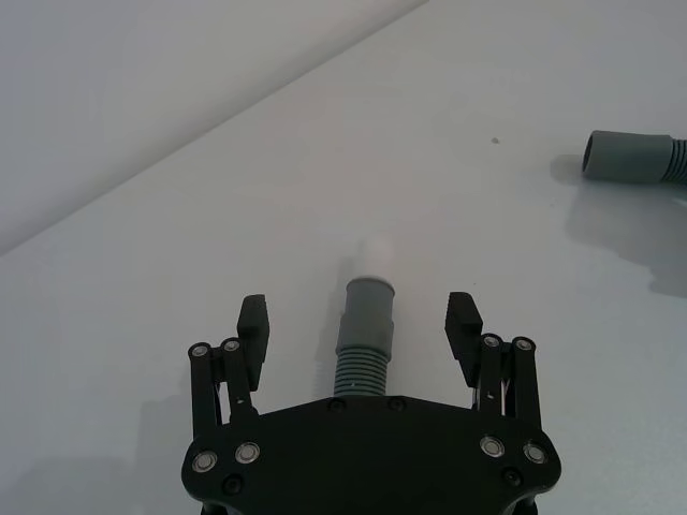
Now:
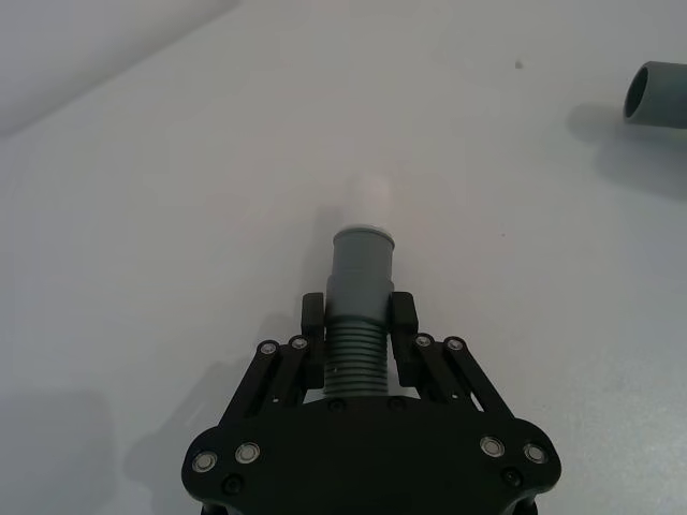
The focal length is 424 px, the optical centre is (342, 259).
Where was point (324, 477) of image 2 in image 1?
on the gripper
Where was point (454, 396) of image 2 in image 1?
on the gripper
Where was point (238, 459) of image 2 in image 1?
on the gripper
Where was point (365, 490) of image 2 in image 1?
on the gripper
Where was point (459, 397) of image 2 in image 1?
on the gripper
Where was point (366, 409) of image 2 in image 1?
on the gripper
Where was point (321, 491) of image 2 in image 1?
on the gripper
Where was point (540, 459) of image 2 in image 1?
on the gripper
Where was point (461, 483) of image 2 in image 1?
on the gripper
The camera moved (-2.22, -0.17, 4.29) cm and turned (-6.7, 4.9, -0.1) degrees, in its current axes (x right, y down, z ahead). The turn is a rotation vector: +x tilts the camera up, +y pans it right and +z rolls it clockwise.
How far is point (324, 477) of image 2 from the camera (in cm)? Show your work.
Match in image 1: it moves with the camera, so can't triangulate
Estimated depth ~ 9.0 cm
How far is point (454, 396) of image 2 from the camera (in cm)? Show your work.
Match in image 1: it moves with the camera, so can't triangulate
Estimated depth ~ 12.3 cm
